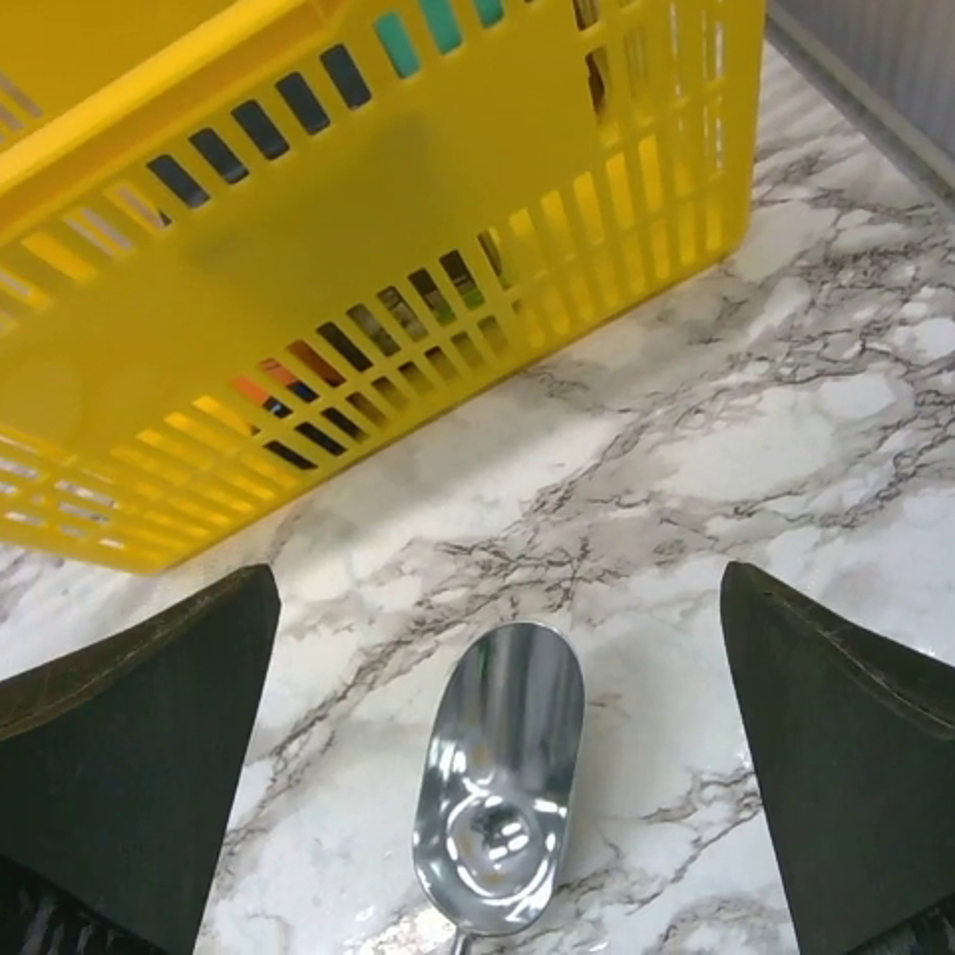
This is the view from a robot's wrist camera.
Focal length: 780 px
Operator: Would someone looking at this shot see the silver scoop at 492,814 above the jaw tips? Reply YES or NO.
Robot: NO
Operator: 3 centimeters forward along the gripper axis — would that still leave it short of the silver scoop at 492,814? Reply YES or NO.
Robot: NO
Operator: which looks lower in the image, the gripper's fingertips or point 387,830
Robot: point 387,830
